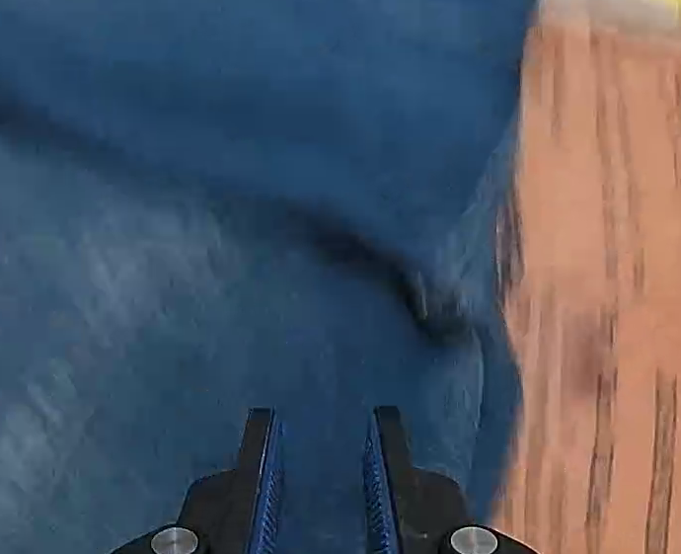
Which of point (558, 267) and point (37, 449) is the camera farther from? Answer in JSON. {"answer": "point (558, 267)"}
What depth would a depth sensor at the camera report for point (91, 160), in cm? Answer in JSON. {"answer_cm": 17.5}
Camera distance of point (127, 254), in cm? Answer in JSON. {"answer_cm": 16.1}
What is the true 3D distance from point (416, 325) to point (347, 379), in cm? Answer in JSON. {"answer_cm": 2.7}
Tell me how far into the scene point (416, 325) sits, measured from the camera. Use cm. Answer in JSON. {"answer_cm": 15.9}
Find the distance between point (120, 274) and the camera. Use cm. Answer in JSON. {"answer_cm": 15.8}
how far away is point (347, 379) from the camera in this shot
Use cm. Answer in JSON. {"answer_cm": 14.4}
